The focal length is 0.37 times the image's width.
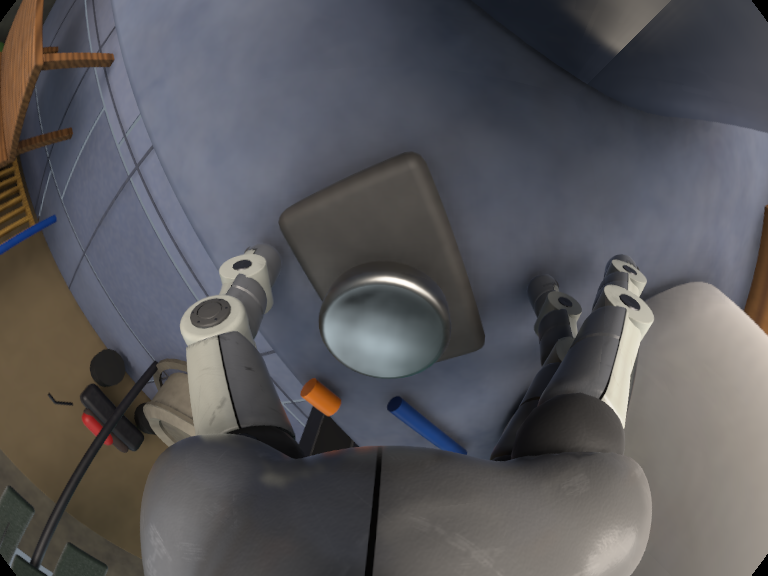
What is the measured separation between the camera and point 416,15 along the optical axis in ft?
0.312

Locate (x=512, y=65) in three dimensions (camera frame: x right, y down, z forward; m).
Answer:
(0.067, -0.116, 0.103)

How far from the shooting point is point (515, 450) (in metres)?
0.046

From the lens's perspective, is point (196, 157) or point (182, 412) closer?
point (196, 157)

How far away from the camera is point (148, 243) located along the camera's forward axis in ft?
3.682

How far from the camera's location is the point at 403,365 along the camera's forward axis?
120mm

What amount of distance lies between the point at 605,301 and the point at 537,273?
91mm

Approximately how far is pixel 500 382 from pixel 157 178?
1.489 m

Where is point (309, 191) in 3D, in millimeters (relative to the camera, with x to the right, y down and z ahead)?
(-42, -55, 150)

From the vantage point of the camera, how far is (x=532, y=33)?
0.080 m

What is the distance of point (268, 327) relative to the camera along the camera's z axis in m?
0.204

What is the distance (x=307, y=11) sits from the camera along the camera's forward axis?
0.313 ft

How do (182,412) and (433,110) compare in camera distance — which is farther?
(182,412)

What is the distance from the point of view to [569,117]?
0.366 ft

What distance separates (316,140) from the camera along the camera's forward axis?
13.5 cm

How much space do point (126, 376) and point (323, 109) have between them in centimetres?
322.1

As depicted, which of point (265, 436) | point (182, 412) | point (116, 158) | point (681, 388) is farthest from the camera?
point (182, 412)

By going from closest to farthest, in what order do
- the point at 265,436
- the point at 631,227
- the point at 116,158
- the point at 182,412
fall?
1. the point at 265,436
2. the point at 631,227
3. the point at 116,158
4. the point at 182,412

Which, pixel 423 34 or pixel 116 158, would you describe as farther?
pixel 116 158

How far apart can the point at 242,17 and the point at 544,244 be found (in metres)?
0.231

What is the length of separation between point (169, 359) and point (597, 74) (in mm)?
2310

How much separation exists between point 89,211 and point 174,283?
917 mm

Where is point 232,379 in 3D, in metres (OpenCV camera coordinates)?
(-0.045, 0.027, 0.072)
